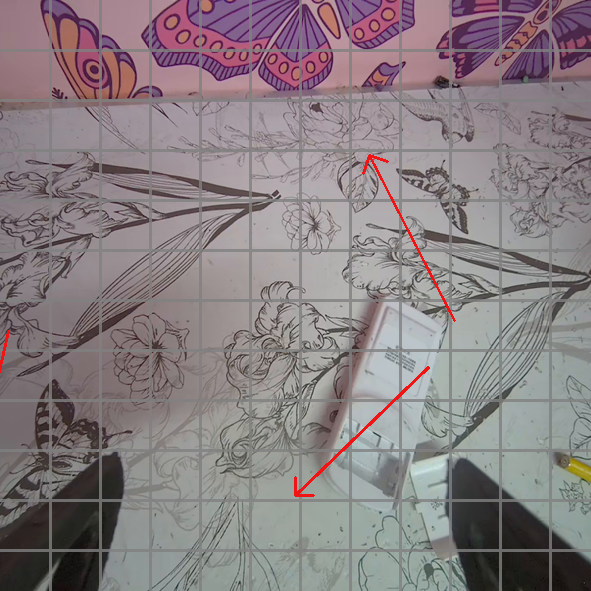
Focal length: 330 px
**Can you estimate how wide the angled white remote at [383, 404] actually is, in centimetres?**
6.0 cm.

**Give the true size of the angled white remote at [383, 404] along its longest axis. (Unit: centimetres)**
14.5 cm.

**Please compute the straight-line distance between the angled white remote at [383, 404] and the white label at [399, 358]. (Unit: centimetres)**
3.8 cm.

